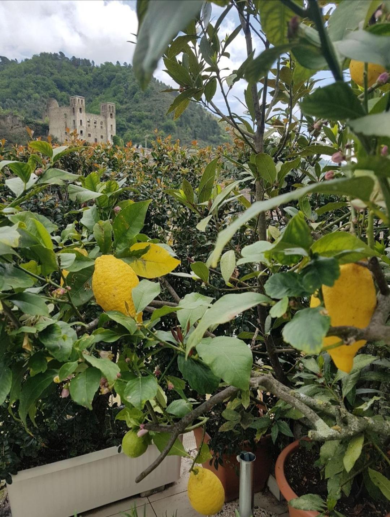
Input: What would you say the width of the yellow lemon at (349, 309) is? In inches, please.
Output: 2.7 inches, roughly.
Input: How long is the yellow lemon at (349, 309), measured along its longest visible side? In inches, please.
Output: Somewhere around 4.5 inches.
